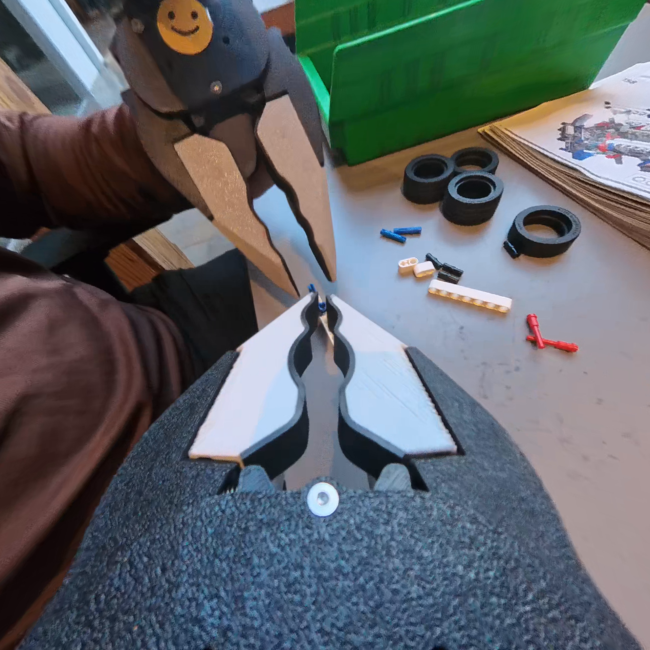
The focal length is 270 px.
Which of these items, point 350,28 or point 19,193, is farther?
point 350,28

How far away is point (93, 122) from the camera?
242mm

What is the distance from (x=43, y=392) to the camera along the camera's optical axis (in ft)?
0.624

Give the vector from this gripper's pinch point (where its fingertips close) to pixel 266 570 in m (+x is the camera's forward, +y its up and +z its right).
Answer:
(-0.110, -0.053, -0.009)

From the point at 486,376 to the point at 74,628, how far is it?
19.4 centimetres

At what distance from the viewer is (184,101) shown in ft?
0.451

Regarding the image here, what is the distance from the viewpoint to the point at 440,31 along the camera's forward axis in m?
0.219

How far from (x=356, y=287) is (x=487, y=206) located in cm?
12.2

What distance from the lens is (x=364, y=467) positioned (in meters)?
0.074

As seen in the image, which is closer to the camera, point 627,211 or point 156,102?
point 156,102

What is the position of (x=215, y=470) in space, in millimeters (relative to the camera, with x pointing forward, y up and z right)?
(60, -32, -24)

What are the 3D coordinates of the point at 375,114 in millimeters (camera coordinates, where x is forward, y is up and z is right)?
(265, 205, 49)

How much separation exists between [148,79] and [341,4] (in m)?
0.351

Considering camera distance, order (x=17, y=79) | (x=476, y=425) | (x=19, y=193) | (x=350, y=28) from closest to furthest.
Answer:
(x=476, y=425), (x=19, y=193), (x=350, y=28), (x=17, y=79)

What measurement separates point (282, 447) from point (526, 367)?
0.566 feet

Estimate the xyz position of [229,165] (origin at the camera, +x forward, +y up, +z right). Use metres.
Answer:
(0.147, 0.086, -0.051)

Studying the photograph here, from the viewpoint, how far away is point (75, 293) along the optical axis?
0.834ft

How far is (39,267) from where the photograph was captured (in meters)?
0.266

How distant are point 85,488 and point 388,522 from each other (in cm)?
24.4

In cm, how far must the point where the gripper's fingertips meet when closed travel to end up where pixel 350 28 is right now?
41.6

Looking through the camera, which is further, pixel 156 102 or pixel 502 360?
pixel 502 360

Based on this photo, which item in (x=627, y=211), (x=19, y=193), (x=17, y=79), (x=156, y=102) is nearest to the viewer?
(x=156, y=102)

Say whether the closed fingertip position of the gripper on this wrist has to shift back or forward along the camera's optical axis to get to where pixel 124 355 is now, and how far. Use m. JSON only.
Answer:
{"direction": "forward", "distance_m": 0.088}

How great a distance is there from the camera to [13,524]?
0.534 feet

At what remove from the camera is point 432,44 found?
226 mm

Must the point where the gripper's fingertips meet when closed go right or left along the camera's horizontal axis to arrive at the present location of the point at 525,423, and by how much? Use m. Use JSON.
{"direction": "right", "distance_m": 0.116}

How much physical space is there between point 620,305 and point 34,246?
2.155 ft
